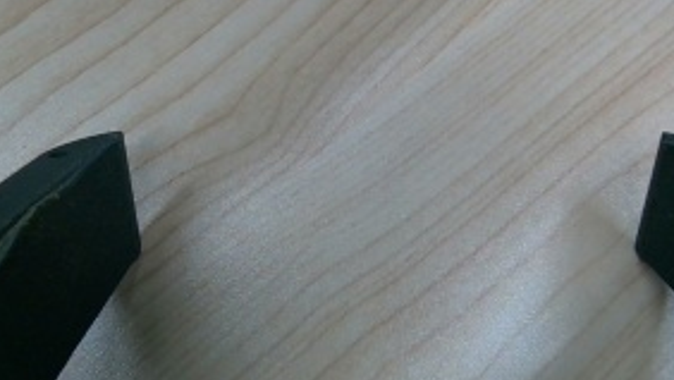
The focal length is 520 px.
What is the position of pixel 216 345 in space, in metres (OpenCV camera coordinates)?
(-0.023, 0.030, 0.103)

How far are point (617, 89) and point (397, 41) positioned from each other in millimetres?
54

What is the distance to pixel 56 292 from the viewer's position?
7.1 cm

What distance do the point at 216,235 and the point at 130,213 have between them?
2.4 cm

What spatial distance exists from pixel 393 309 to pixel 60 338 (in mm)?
58

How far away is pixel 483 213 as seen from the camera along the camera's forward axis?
0.364 ft

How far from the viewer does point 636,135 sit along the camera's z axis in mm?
117

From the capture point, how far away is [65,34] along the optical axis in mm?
125

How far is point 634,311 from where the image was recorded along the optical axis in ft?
0.342

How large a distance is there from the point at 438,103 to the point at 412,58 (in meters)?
0.013

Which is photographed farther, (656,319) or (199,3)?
(199,3)

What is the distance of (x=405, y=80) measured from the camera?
0.121 metres

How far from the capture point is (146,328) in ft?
0.340

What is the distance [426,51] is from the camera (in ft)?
0.406

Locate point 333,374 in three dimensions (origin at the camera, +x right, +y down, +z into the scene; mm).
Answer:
(-1, 35, 101)

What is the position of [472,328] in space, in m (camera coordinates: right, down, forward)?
(0.026, 0.027, 0.103)

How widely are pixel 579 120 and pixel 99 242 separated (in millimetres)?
103

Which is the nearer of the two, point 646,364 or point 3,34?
point 646,364

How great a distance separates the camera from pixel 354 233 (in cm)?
11.0

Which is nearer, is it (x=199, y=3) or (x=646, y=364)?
(x=646, y=364)

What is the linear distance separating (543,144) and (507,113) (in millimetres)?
11
